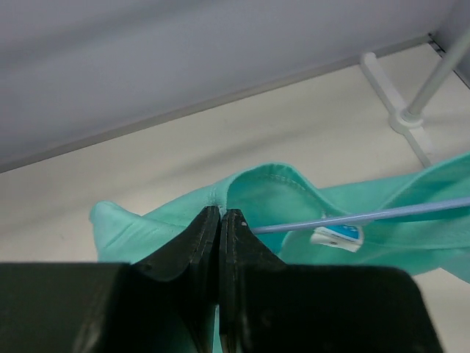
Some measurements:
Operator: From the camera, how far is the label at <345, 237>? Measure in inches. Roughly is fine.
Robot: Estimated at 6 in.
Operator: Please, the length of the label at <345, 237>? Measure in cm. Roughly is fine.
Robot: I make the label at <345, 237> about 3 cm.
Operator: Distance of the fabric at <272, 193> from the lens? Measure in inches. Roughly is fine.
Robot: I'd estimate 7 in.
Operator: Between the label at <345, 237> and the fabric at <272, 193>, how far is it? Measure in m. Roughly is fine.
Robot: Just about 0.05 m.
